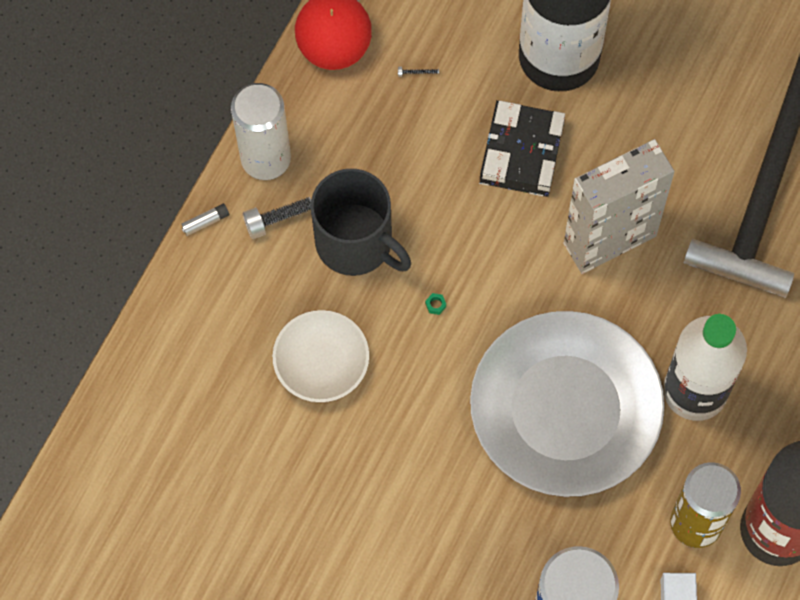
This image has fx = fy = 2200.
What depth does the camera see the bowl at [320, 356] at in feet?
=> 7.4 feet
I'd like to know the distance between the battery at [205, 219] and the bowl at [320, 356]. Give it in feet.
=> 0.6 feet
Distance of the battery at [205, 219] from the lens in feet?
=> 7.5 feet
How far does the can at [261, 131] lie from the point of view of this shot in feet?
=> 7.2 feet
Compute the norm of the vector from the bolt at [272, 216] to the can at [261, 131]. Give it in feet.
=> 0.4 feet
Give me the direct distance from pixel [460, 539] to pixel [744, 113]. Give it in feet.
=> 1.8 feet
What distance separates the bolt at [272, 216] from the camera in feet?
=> 7.5 feet
